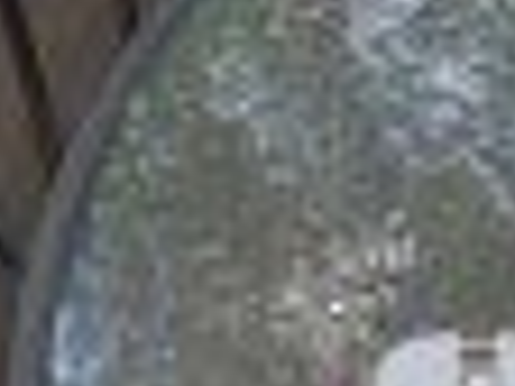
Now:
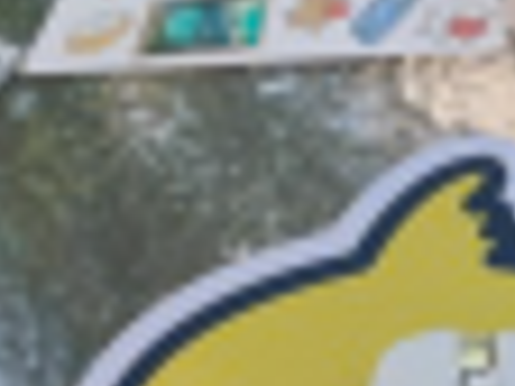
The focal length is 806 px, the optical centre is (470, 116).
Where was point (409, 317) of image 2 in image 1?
out of view
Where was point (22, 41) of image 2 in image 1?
out of view
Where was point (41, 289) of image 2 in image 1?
out of view
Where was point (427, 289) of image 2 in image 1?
out of view
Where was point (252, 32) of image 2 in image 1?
out of view
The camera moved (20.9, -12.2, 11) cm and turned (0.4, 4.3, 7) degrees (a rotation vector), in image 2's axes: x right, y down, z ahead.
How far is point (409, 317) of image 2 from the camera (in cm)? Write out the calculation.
In image 1: out of view, so can't triangulate
Depth by eye ~ 23.3 cm
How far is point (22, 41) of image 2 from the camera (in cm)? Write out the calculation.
In image 1: out of view, so can't triangulate
Depth by eye ~ 32.8 cm
